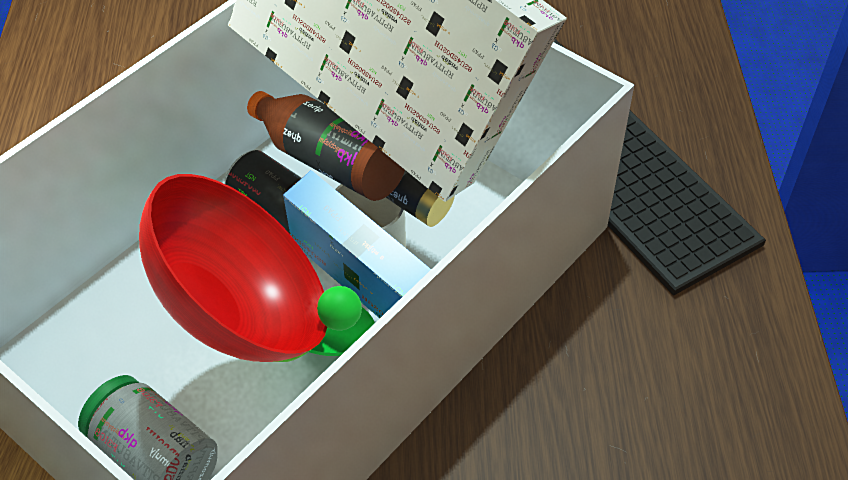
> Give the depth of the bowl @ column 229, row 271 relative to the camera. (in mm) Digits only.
1034
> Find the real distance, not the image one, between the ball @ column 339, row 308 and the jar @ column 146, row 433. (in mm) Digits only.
215
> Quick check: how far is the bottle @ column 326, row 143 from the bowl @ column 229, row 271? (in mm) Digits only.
166
